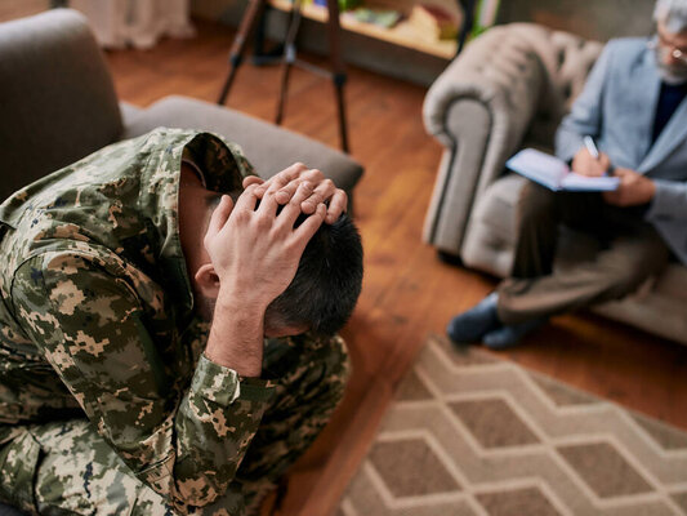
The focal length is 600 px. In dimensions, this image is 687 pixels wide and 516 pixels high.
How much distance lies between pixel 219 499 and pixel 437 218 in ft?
4.30

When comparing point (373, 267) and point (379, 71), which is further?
point (379, 71)

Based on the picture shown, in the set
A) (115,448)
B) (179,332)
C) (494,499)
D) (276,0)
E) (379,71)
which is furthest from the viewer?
(379,71)

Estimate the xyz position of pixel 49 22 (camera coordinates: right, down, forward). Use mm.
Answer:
(-661, -529, 1351)

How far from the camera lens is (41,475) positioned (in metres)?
0.97

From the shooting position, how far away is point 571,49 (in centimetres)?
211

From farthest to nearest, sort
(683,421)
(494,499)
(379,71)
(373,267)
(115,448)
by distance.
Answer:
(379,71) > (373,267) > (683,421) > (494,499) > (115,448)

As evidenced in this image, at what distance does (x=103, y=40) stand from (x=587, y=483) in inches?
116

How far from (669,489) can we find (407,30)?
2.23 m

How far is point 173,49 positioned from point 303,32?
30.1 inches

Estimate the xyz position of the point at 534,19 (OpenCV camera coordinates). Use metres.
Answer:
(0.91, -1.14, 2.86)

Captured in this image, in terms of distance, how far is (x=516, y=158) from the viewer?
1.75 m

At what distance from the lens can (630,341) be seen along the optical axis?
2018mm

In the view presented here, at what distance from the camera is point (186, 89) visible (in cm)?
293

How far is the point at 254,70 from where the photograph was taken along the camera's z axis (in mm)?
3257

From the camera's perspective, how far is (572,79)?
2.09m

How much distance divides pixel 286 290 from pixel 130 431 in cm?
29

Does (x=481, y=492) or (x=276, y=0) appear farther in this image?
(x=276, y=0)

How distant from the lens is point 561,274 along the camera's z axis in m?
1.79

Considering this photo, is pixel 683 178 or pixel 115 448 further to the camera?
pixel 683 178

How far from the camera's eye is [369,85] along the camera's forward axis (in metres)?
3.32

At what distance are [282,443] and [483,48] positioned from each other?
4.69 feet

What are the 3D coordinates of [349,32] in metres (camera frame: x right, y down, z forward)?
(0.04, -1.28, 3.41)
